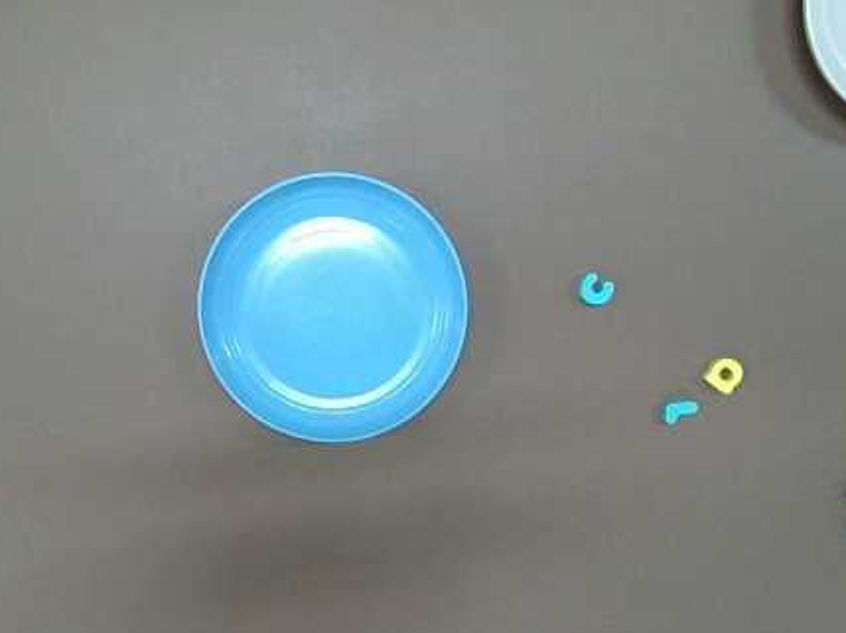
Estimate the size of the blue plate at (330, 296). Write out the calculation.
True size ≈ 19.6 cm
Edge pixels: (333, 174), (333, 440)
Size in the image = 440 - 174 = 266 px
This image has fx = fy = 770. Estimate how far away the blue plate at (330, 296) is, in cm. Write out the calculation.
Depth = focal length × true size / size in the image = 770 × 19.6 / 266 = 56.7 cm
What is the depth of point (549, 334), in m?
0.591
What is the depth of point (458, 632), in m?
0.630
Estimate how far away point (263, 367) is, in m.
0.581
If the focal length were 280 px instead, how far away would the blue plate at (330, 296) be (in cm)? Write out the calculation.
Depth = focal length × true size / size in the image = 280 × 19.6 / 266 = 20.6 cm
